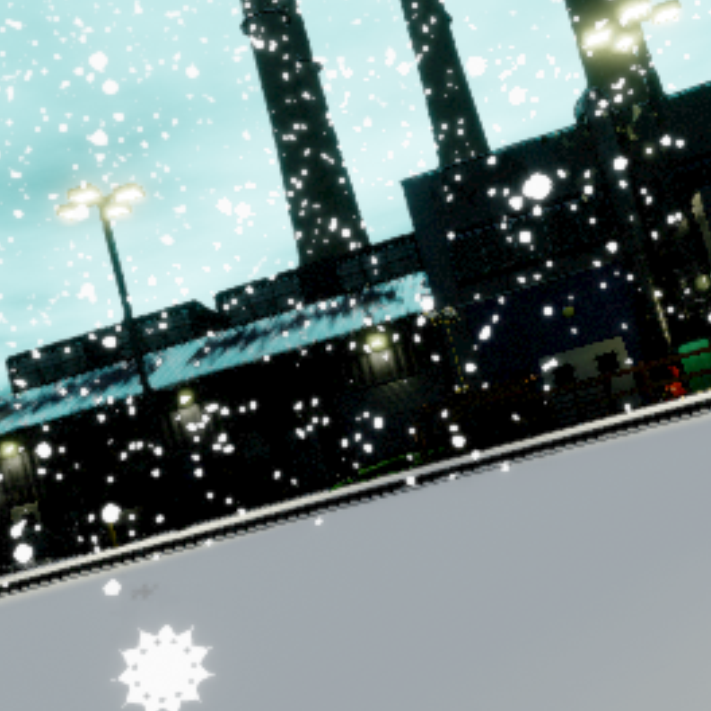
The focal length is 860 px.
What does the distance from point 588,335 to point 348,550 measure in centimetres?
2247

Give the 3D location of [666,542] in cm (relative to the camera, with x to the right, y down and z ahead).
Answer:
(174, 105, 467)

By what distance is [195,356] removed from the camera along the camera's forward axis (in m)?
37.7

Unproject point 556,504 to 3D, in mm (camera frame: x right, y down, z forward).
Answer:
(1912, 1425, 8007)

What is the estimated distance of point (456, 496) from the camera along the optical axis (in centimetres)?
1263

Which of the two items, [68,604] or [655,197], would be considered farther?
[655,197]

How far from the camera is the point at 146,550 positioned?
1952 centimetres

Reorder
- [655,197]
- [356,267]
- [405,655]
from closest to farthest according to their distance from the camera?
[405,655] → [655,197] → [356,267]

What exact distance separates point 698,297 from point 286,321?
18305mm

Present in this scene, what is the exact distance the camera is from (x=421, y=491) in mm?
16643

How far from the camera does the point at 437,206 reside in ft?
103

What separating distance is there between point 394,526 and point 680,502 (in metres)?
4.96

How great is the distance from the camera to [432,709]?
9.53ft

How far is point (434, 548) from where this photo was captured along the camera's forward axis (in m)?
7.33

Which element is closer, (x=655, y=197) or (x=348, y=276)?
(x=655, y=197)

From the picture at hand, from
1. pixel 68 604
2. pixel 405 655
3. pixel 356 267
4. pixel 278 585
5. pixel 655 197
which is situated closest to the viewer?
pixel 405 655

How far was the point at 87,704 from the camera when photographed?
4.68 metres

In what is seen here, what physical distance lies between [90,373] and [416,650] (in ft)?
132

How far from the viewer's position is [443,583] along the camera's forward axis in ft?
17.5

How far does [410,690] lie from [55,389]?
40.4m

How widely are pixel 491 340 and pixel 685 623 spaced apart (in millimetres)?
27735

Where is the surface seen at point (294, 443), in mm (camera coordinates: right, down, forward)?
(-2663, 4088, 39593)
